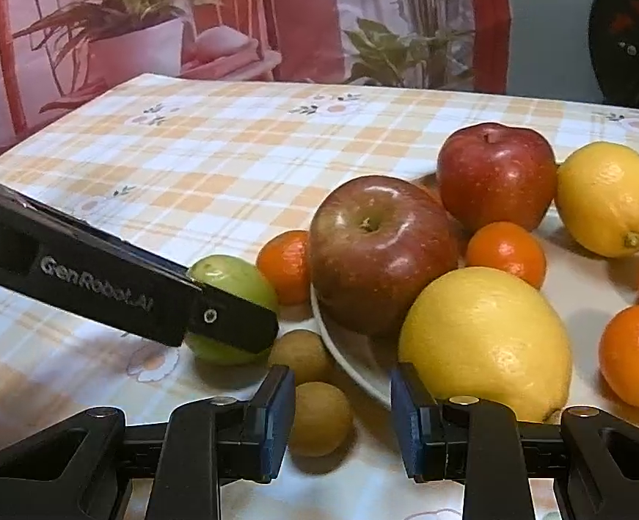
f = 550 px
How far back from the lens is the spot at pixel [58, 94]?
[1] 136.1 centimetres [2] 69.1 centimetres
2
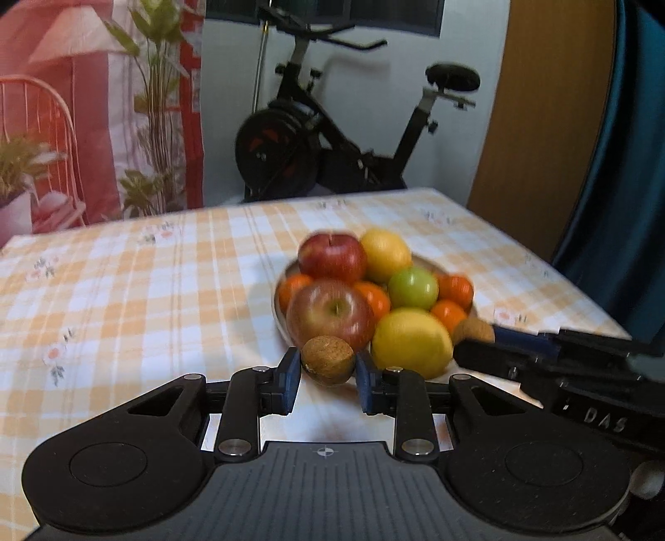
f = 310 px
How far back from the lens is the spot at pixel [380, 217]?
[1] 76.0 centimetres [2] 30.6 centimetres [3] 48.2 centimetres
3
